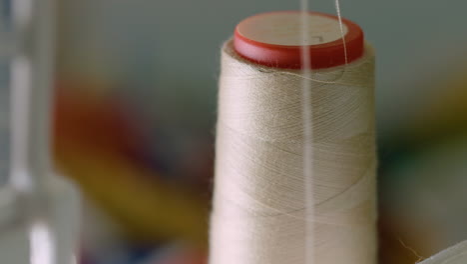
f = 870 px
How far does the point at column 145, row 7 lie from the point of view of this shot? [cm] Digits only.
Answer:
37.0
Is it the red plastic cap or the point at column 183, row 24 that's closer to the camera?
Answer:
red plastic cap
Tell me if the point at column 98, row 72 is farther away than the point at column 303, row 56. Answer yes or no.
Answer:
Yes.
